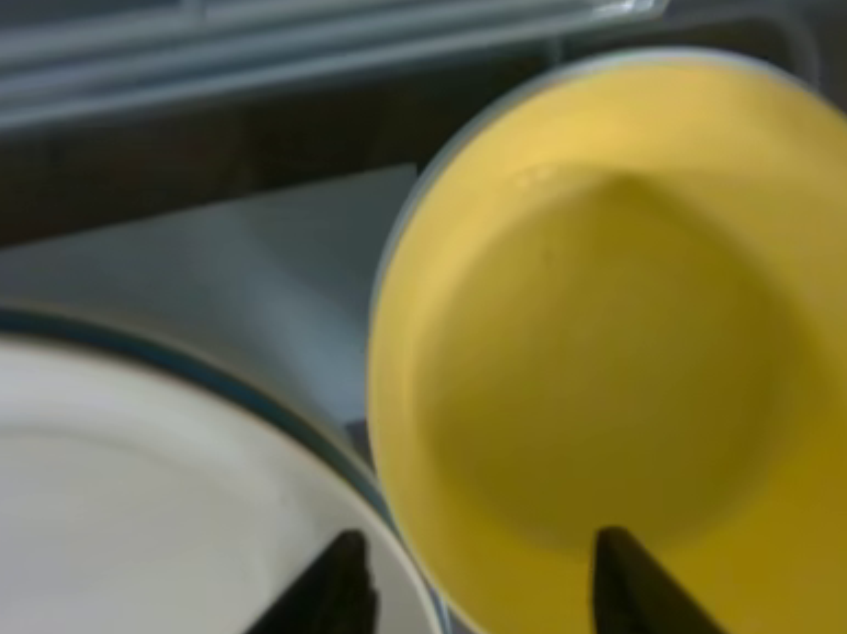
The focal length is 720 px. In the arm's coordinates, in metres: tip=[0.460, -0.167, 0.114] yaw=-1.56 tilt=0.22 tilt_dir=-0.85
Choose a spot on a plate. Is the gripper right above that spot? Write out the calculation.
Plate: pixel (55, 518)
Spot straight below the gripper: (429, 351)
Gap right in the image ≈ -0.095 m
Gap up in the image ≈ -0.045 m
Image right, in the arm's axes = (cos(yaw), sin(yaw)) = (cos(-1.56), sin(-1.56)) = (0.011, -1.000)
Image up, in the arm's axes = (-sin(yaw), cos(yaw)) = (1.000, 0.011)
Move = gap right × image right + gap up × image up = -0.095 × (0.011, -1.000) + (-0.045) × (1.000, 0.011) = (-0.046, 0.095) m
New position = tip + move = (0.460, -0.167) + (-0.046, 0.095) = (0.414, -0.072) m
Length of the move = √((-0.046)² + 0.095²) = 0.106 m
Lined up (within 0.02 m)? 0.106 ≥ 0.02, so no
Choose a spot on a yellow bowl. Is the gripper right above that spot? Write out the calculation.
Yellow bowl: pixel (674, 354)
Spot straight below the gripper: (429, 351)
Gap right in the image ≈ 0.067 m
Gap up in the image ≈ -0.007 m
Image right, in the arm's axes = (cos(yaw), sin(yaw)) = (cos(-1.56), sin(-1.56)) = (0.011, -1.000)
Image up, in the arm's axes = (-sin(yaw), cos(yaw)) = (1.000, 0.011)
Move = gap right × image right + gap up × image up = 0.067 × (0.011, -1.000) + (-0.007) × (1.000, 0.011) = (-0.006, -0.067) m
New position = tip + move = (0.460, -0.167) + (-0.006, -0.067) = (0.454, -0.234) m
Length of the move = √((-0.006)² + (-0.067)²) = 0.067 m
Lined up (within 0.02 m)? 0.067 ≥ 0.02, so no
